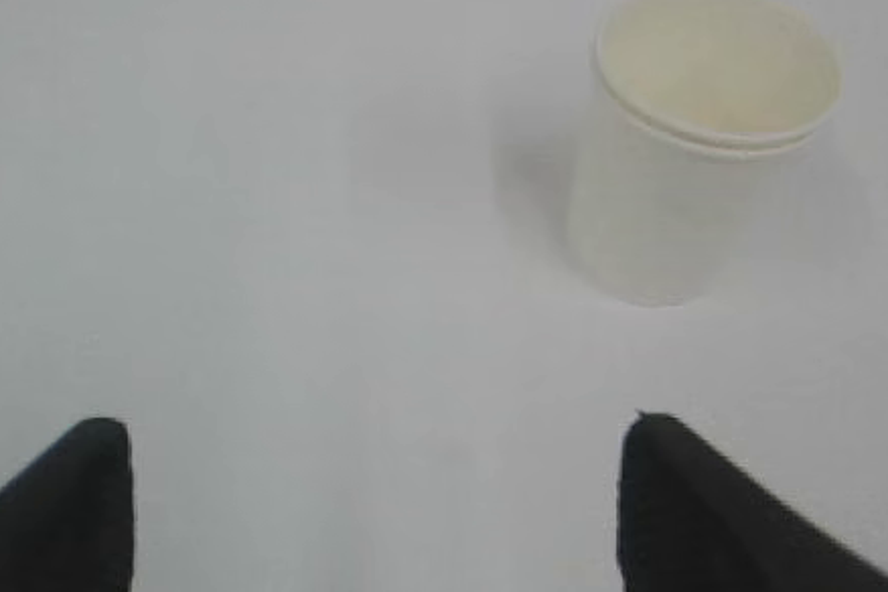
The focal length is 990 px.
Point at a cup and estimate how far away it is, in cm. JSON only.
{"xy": [716, 80], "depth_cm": 32.7}
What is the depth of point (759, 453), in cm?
30.6
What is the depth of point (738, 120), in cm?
32.2
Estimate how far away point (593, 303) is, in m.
0.343
